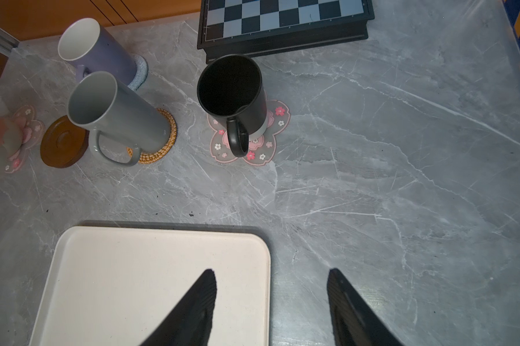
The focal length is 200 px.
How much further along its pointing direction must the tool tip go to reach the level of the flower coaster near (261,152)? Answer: 248 mm
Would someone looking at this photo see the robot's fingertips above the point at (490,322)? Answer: Yes
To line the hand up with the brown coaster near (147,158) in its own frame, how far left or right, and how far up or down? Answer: 226 mm left; 62 mm down
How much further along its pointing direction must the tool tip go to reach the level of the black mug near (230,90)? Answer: 269 mm
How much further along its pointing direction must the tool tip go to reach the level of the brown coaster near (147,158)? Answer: 274 mm
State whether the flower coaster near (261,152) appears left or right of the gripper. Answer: Left
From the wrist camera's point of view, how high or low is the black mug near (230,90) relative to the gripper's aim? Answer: 50 mm up
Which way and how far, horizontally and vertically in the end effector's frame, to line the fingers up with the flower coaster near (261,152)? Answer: 13 mm left; 40 mm down
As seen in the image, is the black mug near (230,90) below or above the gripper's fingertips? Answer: Above
